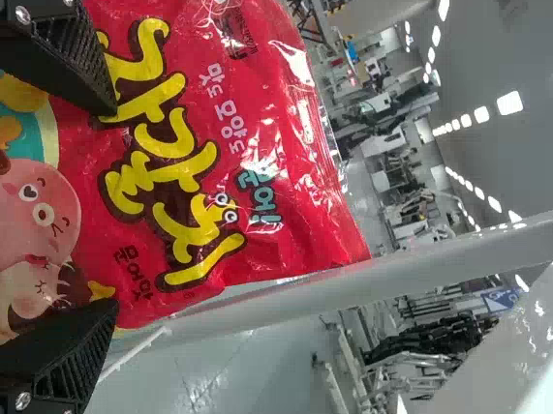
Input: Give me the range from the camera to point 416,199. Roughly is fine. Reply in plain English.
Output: Approximately 6.2 meters.
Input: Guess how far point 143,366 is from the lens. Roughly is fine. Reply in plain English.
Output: 1.5 meters or so.
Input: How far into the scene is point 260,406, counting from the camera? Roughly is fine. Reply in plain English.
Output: It's about 2.1 meters away.
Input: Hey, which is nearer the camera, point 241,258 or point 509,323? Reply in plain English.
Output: Point 509,323, it seems.
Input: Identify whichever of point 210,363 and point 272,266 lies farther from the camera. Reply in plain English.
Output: Looks like point 210,363.
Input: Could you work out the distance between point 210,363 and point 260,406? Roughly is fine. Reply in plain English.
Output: It's about 0.4 meters.
